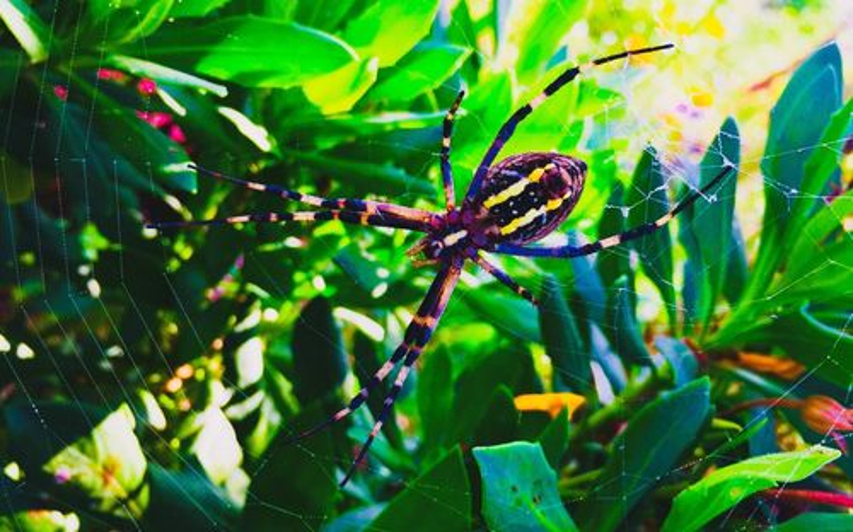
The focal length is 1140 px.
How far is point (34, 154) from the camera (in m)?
0.15
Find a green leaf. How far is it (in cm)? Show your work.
Pixel: (794, 152)
Endpoints: (749, 299), (824, 46)
Span in the image = sqrt((824 - 749)^2 + (299 - 46)^2) = 264 px
Real span: about 3.6 cm
Distance from the camera = focal length * real span / span in the image = 1140 * 3.6 / 264 = 15.5 cm
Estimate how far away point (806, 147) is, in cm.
15.5
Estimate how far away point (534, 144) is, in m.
0.16
